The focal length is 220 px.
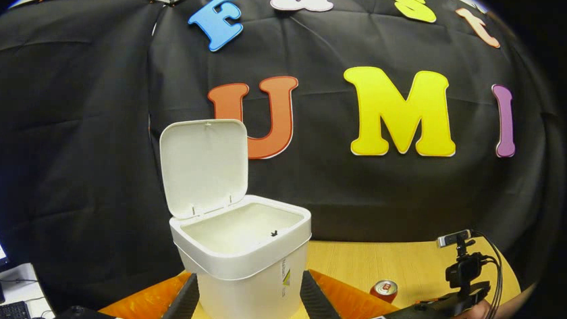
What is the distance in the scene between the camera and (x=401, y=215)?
23.55 inches

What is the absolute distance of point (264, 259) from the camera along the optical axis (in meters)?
0.265

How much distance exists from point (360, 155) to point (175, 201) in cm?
50.2

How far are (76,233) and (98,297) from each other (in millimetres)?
329

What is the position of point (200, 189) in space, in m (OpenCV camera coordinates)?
(-0.154, 0.061, 0.375)

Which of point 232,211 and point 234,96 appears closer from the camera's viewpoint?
point 232,211

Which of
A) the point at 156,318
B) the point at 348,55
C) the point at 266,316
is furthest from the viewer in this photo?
the point at 348,55

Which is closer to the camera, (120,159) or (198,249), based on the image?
(198,249)

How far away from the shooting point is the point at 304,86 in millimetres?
638

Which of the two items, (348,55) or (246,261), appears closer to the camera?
(246,261)

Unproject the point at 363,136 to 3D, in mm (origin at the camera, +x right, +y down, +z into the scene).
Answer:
(232, -81, 594)

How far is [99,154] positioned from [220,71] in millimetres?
553

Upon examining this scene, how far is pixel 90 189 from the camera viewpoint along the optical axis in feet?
1.706

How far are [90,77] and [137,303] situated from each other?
87.8cm

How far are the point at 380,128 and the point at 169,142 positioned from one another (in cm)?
53.6

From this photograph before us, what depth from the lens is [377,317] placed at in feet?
0.208

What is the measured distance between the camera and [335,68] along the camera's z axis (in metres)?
0.602

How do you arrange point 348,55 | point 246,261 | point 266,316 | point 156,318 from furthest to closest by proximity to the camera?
point 348,55, point 266,316, point 246,261, point 156,318

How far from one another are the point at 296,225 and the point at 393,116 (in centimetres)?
46.4

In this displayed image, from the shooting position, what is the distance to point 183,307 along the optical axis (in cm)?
8.4

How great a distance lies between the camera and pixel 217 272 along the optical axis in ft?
0.762

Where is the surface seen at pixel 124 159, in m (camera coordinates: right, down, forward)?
(-0.564, -0.019, 0.623)

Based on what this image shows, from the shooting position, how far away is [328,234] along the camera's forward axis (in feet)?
2.218
